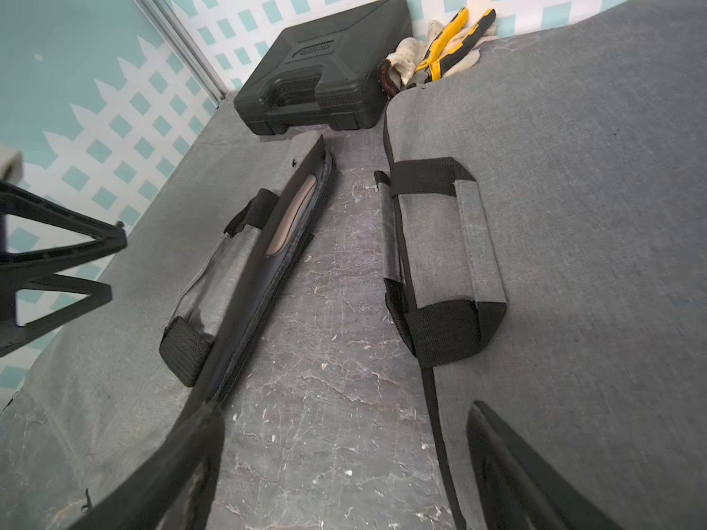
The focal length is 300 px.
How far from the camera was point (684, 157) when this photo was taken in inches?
8.13

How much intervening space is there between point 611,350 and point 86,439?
1.579ft

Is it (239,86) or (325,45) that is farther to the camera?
(239,86)

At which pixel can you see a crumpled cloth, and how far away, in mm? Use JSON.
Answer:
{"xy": [406, 59], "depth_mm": 379}

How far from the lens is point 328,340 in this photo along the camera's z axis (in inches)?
10.97

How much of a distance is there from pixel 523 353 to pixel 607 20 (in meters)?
0.338

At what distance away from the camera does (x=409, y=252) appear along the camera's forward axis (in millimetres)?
255

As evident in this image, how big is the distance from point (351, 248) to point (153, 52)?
63.2cm

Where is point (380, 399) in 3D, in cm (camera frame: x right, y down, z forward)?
(2.1, 9.9, 23.7)

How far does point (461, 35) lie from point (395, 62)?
11.0 cm

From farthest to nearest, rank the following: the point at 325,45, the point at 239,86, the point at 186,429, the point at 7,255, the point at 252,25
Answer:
the point at 239,86 → the point at 252,25 → the point at 325,45 → the point at 7,255 → the point at 186,429

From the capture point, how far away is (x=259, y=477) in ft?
0.794

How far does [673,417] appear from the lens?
0.487ft

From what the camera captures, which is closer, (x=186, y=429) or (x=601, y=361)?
(x=186, y=429)

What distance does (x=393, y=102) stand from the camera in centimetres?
35.3

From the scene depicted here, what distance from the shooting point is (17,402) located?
0.416 m

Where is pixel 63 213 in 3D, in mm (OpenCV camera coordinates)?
(-200, -33, 199)

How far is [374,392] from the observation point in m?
0.241
